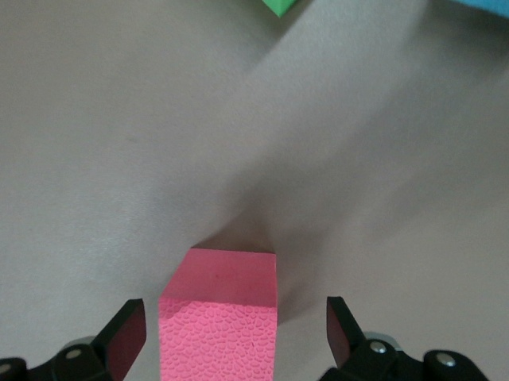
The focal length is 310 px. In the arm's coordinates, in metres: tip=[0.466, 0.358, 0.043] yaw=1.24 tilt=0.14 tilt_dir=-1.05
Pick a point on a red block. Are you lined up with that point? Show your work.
Red block: at (219, 314)
Where the gripper would land: (236, 303)
Offset right in the picture ~ -0.005 m
Offset up in the picture ~ 0.007 m (measured in the arm's xy plane; from this camera angle, the point appears below the landing spot)
Picture right, in the arm's axes = (cos(yaw), sin(yaw)) = (cos(1.24), sin(1.24)) = (0.325, 0.946)
Picture up, in the arm's axes = (-sin(yaw), cos(yaw)) = (-0.946, 0.325)
Move = offset right * picture right + offset up * picture up = -0.005 * (0.325, 0.946) + 0.007 * (-0.946, 0.325) = (-0.008, -0.002) m
Target = tip + move = (0.466, 0.358) + (-0.008, -0.002) = (0.458, 0.356) m
Distance to move = sqrt((-0.008)**2 + (-0.002)**2) = 0.008 m
Lined up (within 0.02 m)? 0.008 < 0.02, so yes
